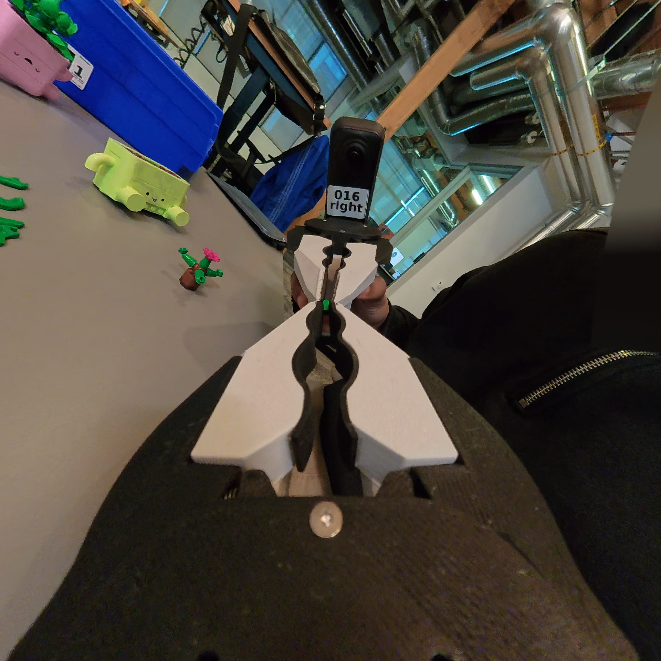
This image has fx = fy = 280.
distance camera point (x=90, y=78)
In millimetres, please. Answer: ~311 millimetres
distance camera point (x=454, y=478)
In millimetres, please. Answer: ~60 millimetres
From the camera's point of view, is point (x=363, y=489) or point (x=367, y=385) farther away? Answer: point (x=363, y=489)
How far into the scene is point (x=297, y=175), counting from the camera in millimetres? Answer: ~1818 millimetres
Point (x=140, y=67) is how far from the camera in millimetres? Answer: ~312 millimetres
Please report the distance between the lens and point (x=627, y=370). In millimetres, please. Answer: ~192 millimetres
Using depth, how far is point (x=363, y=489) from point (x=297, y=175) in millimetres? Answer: ~1984 millimetres
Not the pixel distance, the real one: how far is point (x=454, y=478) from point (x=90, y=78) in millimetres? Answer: ~500 millimetres
